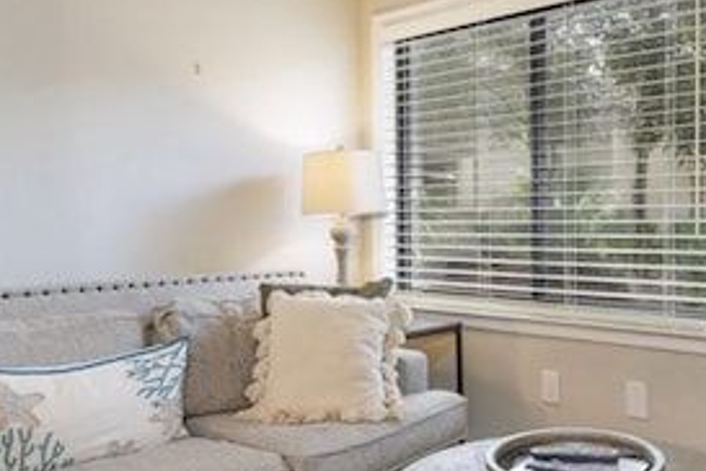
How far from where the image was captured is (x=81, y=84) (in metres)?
3.13

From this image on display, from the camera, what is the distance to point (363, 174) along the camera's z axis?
3404 millimetres

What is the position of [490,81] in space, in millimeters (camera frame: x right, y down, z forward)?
(612, -673, 3371)

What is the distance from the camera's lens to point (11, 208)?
9.81ft

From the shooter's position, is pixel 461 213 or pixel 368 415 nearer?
pixel 368 415

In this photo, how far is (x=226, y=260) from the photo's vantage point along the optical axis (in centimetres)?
352

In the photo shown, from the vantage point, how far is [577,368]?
9.81 feet

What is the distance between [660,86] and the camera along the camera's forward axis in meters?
2.73

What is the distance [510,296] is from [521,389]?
0.41m

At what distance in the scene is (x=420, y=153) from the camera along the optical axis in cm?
374

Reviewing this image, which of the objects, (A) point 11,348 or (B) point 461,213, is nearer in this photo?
(A) point 11,348

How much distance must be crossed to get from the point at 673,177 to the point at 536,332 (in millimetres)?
857

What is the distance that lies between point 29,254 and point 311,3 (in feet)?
5.40

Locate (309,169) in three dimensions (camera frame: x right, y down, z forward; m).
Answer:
(-0.16, -0.29, 3.51)

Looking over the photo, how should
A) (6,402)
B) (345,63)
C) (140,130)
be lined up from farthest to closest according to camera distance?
(345,63) → (140,130) → (6,402)

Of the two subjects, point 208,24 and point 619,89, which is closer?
point 619,89

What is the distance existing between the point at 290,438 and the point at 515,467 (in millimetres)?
760

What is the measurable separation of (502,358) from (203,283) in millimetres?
1249

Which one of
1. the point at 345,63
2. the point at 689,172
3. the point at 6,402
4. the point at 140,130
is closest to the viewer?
the point at 6,402

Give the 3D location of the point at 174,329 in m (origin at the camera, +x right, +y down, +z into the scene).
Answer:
(-0.55, 0.31, 2.68)

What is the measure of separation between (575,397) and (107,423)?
169cm

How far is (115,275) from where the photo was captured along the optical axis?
3214mm

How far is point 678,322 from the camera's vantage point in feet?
8.76
